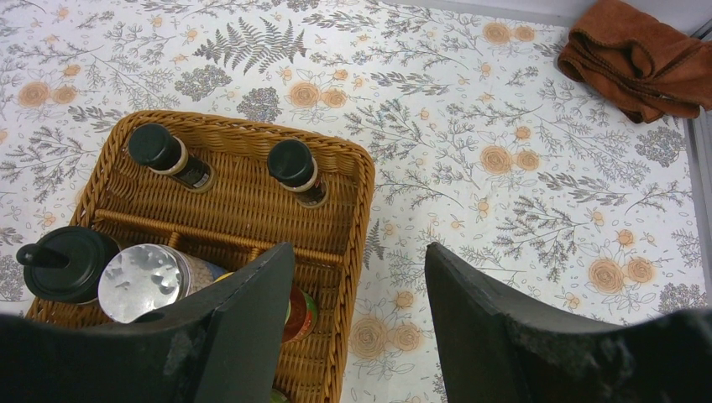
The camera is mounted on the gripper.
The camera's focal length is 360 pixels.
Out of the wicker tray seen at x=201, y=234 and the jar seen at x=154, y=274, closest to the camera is the jar.
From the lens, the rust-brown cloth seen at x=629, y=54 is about 46.3 centimetres away.
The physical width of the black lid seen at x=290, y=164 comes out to 4.0 centimetres.
